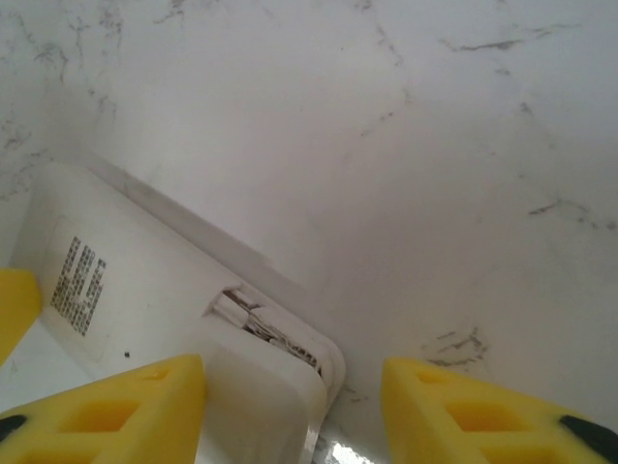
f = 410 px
Left/right offset of the battery cover @ [260, 391] with respect to the end effector in cm? Answer in JSON. Positive means left. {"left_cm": 0.7}
